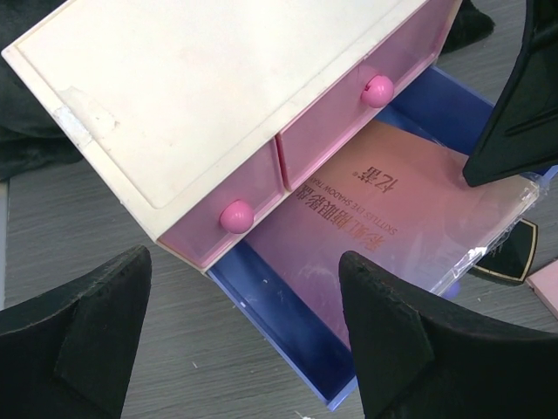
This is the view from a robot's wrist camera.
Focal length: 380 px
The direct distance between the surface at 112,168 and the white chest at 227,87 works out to 7.4 cm.
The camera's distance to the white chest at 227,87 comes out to 20.1 cm.
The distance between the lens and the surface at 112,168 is 18.8 cm.
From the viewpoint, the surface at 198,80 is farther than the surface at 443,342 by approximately 13.2 cm.
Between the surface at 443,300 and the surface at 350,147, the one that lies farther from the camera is the surface at 350,147.
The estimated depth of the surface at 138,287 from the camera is 12.7 cm.
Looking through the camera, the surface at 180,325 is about 38.7 cm away.
